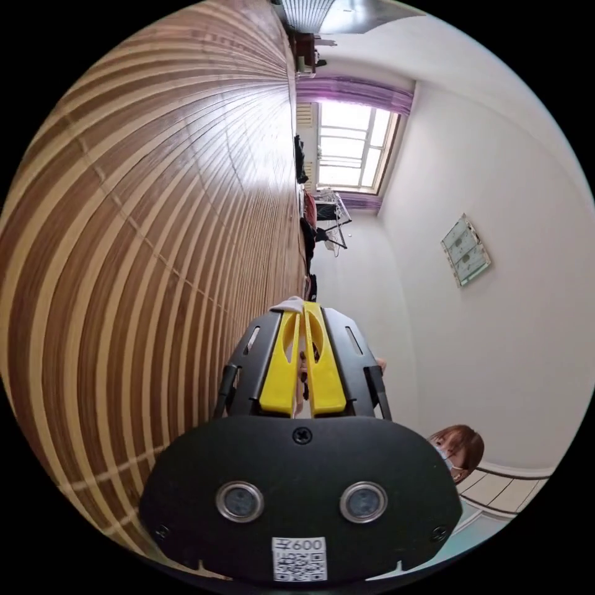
Query: Please tell me the depth of the spot at pixel (x=367, y=158) as seen from the camera.
Result: about 3.09 m
Query: Can you tell if the spot at pixel (x=370, y=198) is more than 2 m away from the camera? (yes/no)
Result: yes
Query: Which one is deeper in the image, the spot at pixel (x=375, y=307) or the spot at pixel (x=186, y=363)?
Result: the spot at pixel (x=375, y=307)
Query: How far do you reckon the spot at pixel (x=370, y=198) is from the spot at pixel (x=195, y=201)?
Result: about 4.96 m
Query: What's the depth to the spot at pixel (x=213, y=331)?
Result: about 0.16 m
Query: From the viewpoint of this shot, is the spot at pixel (x=413, y=304) under 7 m away? (yes/no)
Result: yes
